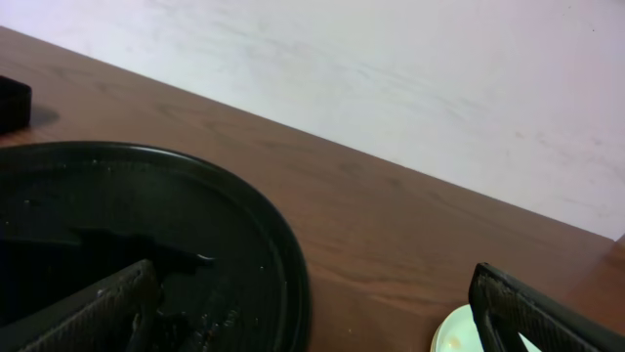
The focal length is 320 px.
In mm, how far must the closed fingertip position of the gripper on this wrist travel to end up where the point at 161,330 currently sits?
195

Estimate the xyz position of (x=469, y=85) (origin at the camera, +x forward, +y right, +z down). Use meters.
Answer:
(0.539, 0.273, -0.152)

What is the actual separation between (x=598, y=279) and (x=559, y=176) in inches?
7.41

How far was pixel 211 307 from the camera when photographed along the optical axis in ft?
0.86

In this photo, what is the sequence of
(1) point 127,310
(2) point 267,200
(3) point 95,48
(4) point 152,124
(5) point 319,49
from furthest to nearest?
1. (3) point 95,48
2. (5) point 319,49
3. (4) point 152,124
4. (2) point 267,200
5. (1) point 127,310

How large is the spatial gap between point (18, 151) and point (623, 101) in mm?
838

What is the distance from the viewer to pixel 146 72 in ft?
2.01

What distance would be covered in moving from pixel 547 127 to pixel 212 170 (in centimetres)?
56.6

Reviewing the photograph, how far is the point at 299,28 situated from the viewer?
530mm

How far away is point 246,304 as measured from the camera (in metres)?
0.27

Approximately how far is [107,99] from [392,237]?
48.3cm

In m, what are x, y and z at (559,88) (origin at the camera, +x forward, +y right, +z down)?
(0.520, 0.413, -0.143)

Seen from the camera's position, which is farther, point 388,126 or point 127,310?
point 388,126

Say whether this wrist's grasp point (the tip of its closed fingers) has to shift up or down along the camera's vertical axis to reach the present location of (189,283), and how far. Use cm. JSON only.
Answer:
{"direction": "down", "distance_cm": 5.9}

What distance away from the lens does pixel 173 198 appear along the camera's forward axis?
354mm

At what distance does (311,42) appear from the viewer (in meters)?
0.54

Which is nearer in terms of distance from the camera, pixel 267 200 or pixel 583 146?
pixel 267 200

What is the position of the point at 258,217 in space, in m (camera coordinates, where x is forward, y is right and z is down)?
(0.366, -0.059, 0.049)

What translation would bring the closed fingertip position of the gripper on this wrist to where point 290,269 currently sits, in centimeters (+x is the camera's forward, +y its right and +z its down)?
(22.1, -1.9, 5.9)

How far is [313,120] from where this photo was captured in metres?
0.60

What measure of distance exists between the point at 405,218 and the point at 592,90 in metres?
0.38

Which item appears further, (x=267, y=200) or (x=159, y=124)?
(x=159, y=124)

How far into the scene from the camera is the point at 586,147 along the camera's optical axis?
553 millimetres

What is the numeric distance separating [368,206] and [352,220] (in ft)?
0.17

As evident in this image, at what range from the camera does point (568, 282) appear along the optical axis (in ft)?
1.49

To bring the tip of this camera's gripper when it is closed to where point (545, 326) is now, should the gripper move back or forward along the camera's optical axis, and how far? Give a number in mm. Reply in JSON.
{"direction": "back", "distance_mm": 29}

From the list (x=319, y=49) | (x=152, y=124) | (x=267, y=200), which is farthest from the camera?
(x=319, y=49)
